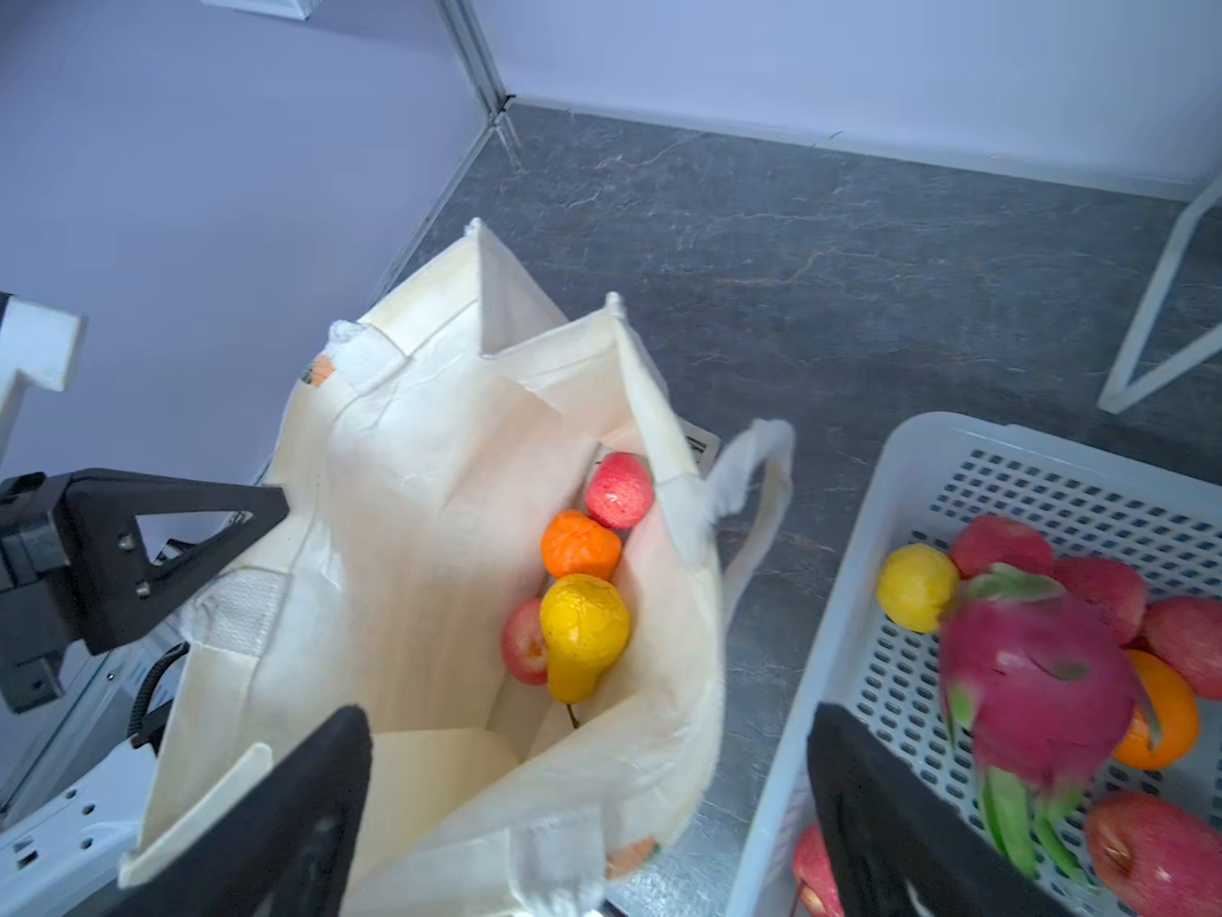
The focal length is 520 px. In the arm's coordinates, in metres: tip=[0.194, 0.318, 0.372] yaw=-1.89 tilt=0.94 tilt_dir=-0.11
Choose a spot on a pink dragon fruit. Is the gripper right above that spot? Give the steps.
Pink dragon fruit: pixel (1029, 675)
Where the gripper would land: (705, 709)
Offset right in the picture ≈ 0.179 m
Offset up in the picture ≈ 0.016 m
Picture right, in the arm's axes = (cos(yaw), sin(yaw)) = (cos(-1.89), sin(-1.89)) = (-0.314, -0.949)
Picture up, in the arm's axes = (-sin(yaw), cos(yaw)) = (0.949, -0.314)
Move = offset right * picture right + offset up * picture up = 0.179 * (-0.314, -0.949) + 0.016 * (0.949, -0.314) = (-0.041, -0.175) m
Goal = tip + move = (0.194, 0.318) + (-0.041, -0.175) = (0.153, 0.143) m
Distance to move = sqrt((-0.041)^2 + (-0.175)^2) = 0.180 m
Lined up (within 0.02 m)? 0.180 >= 0.02, so no
